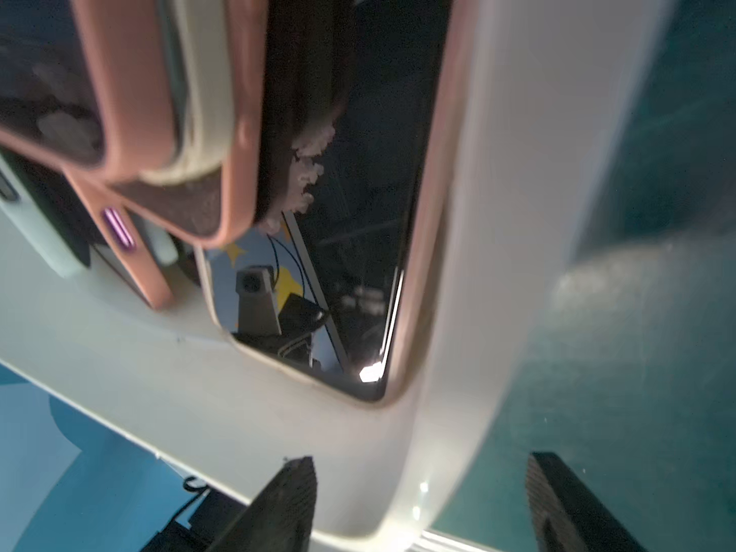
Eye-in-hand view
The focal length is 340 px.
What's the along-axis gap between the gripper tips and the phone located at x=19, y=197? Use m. 0.074 metres
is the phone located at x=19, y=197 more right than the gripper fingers no
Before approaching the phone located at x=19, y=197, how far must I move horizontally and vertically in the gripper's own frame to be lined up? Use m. left by 0.163 metres and up by 0.058 metres
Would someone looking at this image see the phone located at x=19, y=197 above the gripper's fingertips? yes
